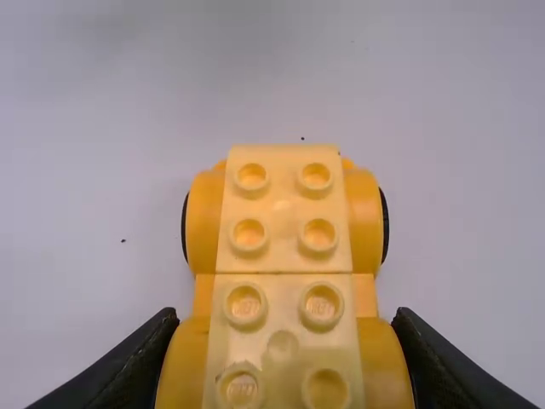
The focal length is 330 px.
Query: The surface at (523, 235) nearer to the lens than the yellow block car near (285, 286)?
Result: Nope
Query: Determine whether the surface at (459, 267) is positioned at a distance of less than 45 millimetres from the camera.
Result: Nope
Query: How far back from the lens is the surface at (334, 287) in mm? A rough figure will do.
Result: 71 millimetres
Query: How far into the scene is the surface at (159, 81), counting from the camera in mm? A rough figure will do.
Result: 167 millimetres
